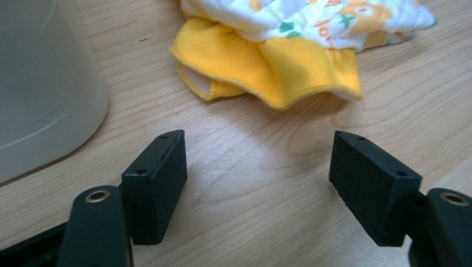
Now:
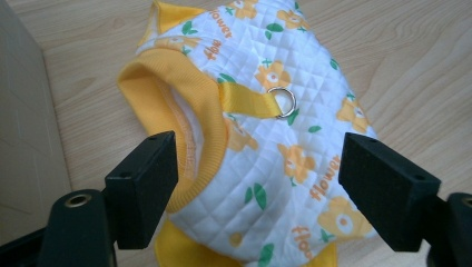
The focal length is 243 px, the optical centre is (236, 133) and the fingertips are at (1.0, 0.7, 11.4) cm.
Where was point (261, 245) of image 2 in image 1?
[281, 20]
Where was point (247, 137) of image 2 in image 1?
out of view
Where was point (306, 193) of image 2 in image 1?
[324, 3]
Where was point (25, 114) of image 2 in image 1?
out of view
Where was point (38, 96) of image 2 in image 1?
out of view
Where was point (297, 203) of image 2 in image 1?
[316, 9]
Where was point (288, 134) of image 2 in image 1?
out of view
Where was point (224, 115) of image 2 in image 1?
out of view
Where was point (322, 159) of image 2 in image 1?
out of view
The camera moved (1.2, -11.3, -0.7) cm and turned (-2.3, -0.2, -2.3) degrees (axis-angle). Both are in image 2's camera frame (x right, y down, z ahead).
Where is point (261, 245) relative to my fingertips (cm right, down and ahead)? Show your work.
Same point in image 1: (281, 20)
Lens distortion: small
Corrected for the turn = (281, 20) rotated by (2.3, 0.2, 2.3) degrees = (288, 10)
Parallax in y = 10 − 245 = -235 px
Pixels from centre = 10 − 133 = -123 px
Depth = (focal length × move down − pixels from centre × move ahead) ÷ parallax = (243 × (-11.3) − (-123) × (-0.7)) ÷ (-235) = (-2745.9 − 86.1) ÷ (-235) = -2832 ÷ (-235) = 12.1 cm
Right of the camera = (x − centre x) × depth ÷ focal length = (261 − 236) × 12.1 ÷ 243 = 1.2 cm
Down from the camera = (y − centre y) × depth ÷ focal length = (245 − 133) × 12.1 ÷ 243 = 5.6 cm
Offset = (right, down, depth) − fingertips = (1.2, 5.6, 12.1) − (1.0, 0.7, 11.4) = (0.2, 4.9, 0.7) cm
Between the fingers? no
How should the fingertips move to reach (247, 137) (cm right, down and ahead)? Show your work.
Same point in image 1: out of view, so can't triangulate
Estimated depth ≈ 13.8 cm
Right of the camera = (x − centre x) × depth ÷ focal length = (247 − 236) × 13.8 ÷ 243 = 0.6 cm
Down from the camera = (y − centre y) × depth ÷ focal length = (137 − 133) × 13.8 ÷ 243 = 0.2 cm
Offset = (right, down, depth) − fingertips = (0.6, 0.2, 13.8) − (1.0, 0.7, 11.4) = (-0.4, -0.5, 2.4) cm
Between the fingers? no
